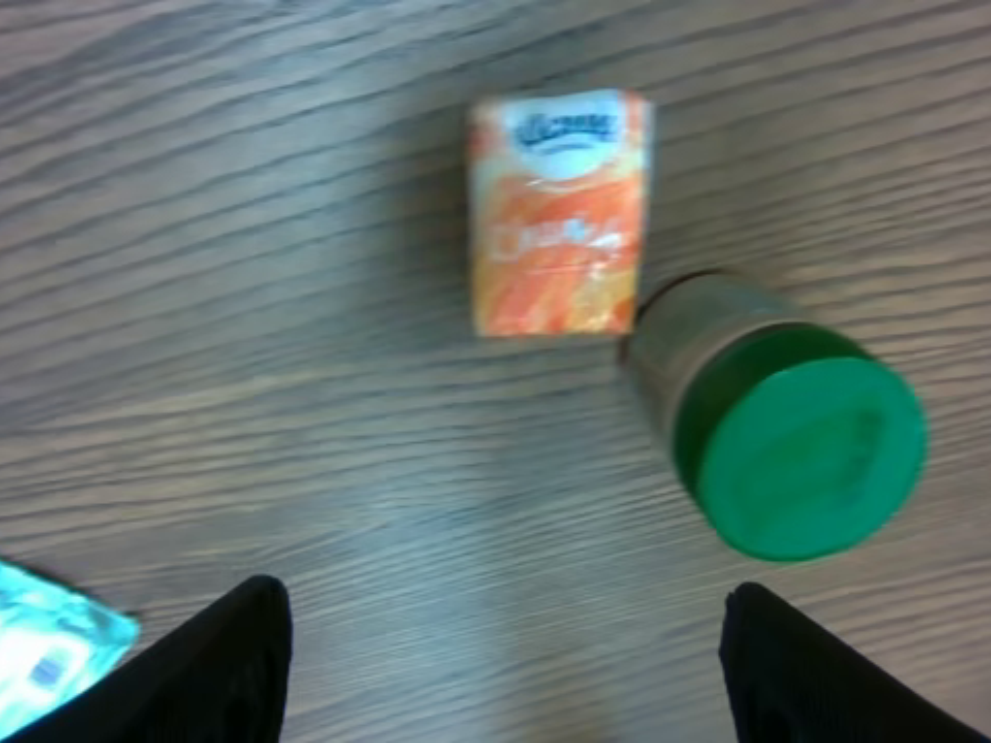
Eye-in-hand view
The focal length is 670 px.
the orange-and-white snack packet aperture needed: 5 cm.
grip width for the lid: 6 cm.
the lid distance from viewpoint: 18 cm.
